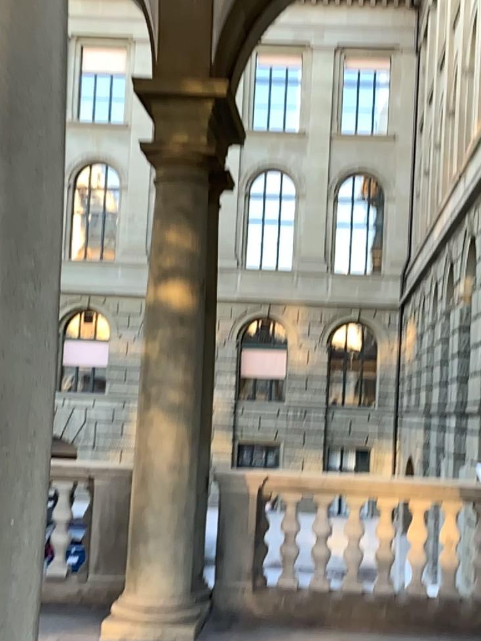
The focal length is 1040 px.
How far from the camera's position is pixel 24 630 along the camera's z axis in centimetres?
314

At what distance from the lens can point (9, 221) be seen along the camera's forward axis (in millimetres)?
3109

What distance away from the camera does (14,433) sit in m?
3.09

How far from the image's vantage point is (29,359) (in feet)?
10.2

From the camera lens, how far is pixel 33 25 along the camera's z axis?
128 inches
